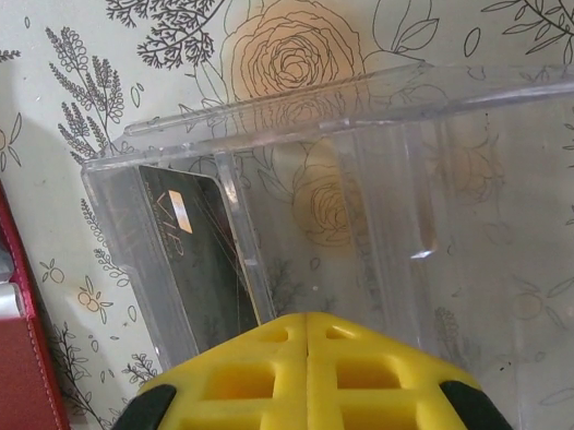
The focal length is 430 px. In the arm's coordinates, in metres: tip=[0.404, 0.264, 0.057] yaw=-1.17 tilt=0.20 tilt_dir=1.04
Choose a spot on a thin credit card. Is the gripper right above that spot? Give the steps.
Thin credit card: at (202, 231)
Where the gripper would land: (320, 249)
Gap right in the image ≈ -0.034 m
Gap up in the image ≈ 0.010 m
Image right, in the arm's axes = (cos(yaw), sin(yaw)) = (cos(-1.17), sin(-1.17)) = (0.390, -0.921)
Image up, in the arm's axes = (-sin(yaw), cos(yaw)) = (0.921, 0.390)
Move = gap right × image right + gap up × image up = -0.034 × (0.390, -0.921) + 0.010 × (0.921, 0.390) = (-0.004, 0.035) m
Target = tip + move = (0.404, 0.264) + (-0.004, 0.035) = (0.400, 0.299) m
Length of the move = √((-0.004)² + 0.035²) = 0.035 m
Lined up (within 0.02 m)? 0.035 ≥ 0.02, so no
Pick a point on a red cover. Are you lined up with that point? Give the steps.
Red cover: at (3, 393)
Where the gripper would land: (320, 249)
Gap right in the image ≈ -0.122 m
Gap up in the image ≈ -0.065 m
Image right, in the arm's axes = (cos(yaw), sin(yaw)) = (cos(-1.17), sin(-1.17)) = (0.390, -0.921)
Image up, in the arm's axes = (-sin(yaw), cos(yaw)) = (0.921, 0.390)
Move = gap right × image right + gap up × image up = -0.122 × (0.390, -0.921) + (-0.065) × (0.921, 0.390) = (-0.107, 0.087) m
Target = tip + move = (0.404, 0.264) + (-0.107, 0.087) = (0.297, 0.351) m
Length of the move = √((-0.107)² + 0.087²) = 0.138 m
Lined up (within 0.02 m)? 0.138 ≥ 0.02, so no
